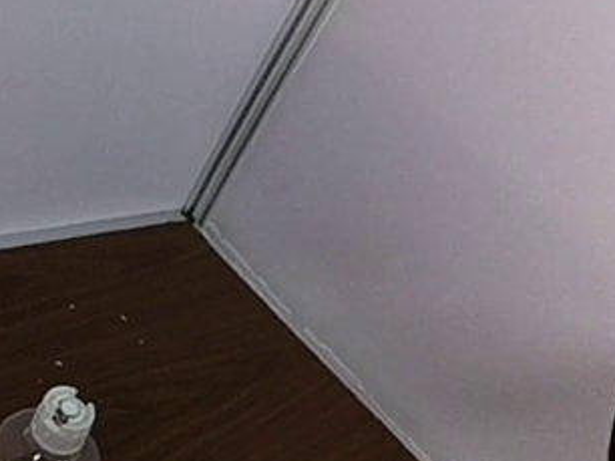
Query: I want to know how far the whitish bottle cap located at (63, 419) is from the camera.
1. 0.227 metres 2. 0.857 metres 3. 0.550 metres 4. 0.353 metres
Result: 4. 0.353 metres
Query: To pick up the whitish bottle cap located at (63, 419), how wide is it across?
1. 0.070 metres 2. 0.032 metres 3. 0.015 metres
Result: 2. 0.032 metres
